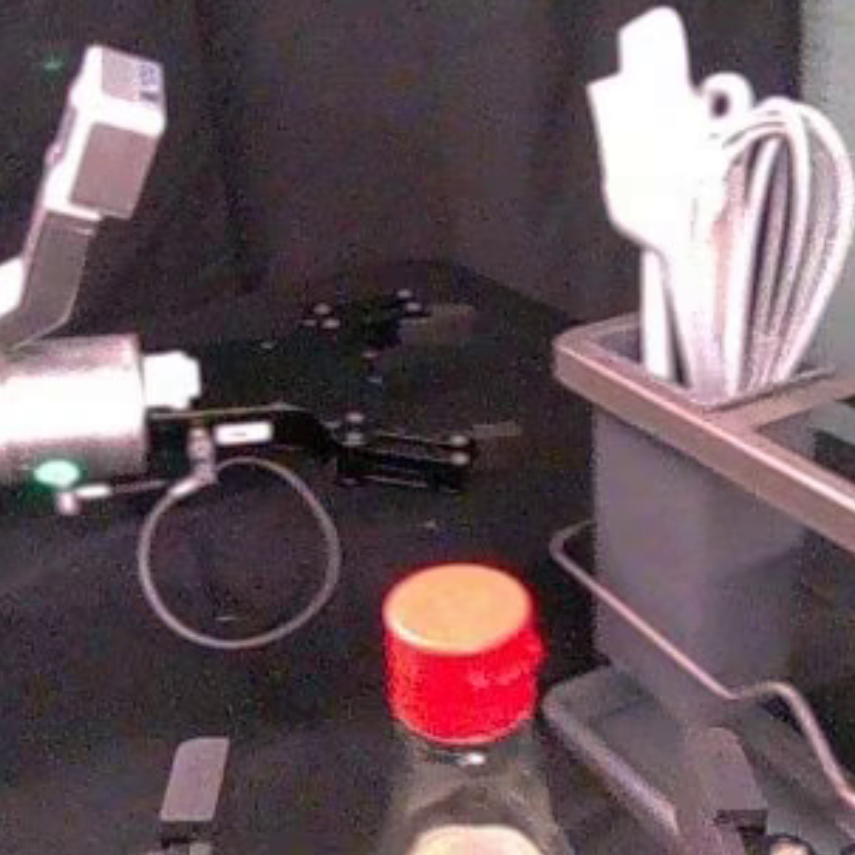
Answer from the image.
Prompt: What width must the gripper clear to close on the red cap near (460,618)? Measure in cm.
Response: 3.0

